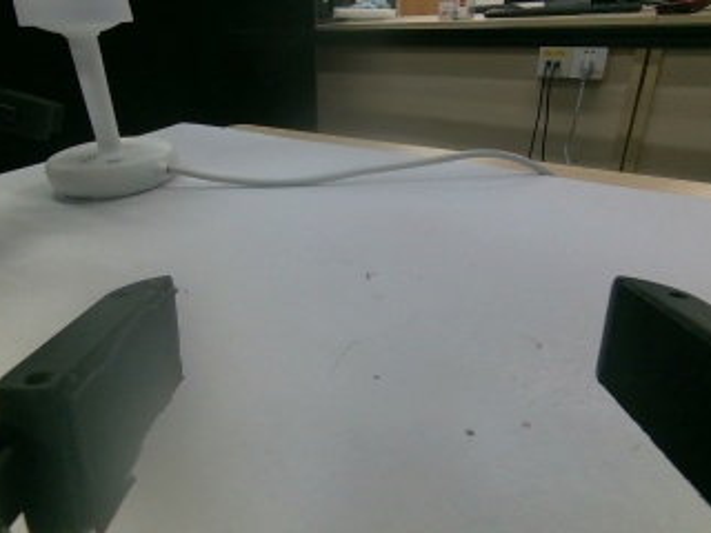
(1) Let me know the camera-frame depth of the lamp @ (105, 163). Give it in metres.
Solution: It's about 0.422 metres away.
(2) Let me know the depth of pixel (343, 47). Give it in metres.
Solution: It's about 1.740 metres away.
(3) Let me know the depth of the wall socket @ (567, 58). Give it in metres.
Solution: It's about 1.364 metres away.
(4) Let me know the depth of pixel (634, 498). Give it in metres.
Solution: It's about 0.156 metres away.
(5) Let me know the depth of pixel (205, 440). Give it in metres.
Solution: It's about 0.183 metres away.
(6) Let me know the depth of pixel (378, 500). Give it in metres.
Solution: It's about 0.158 metres away.
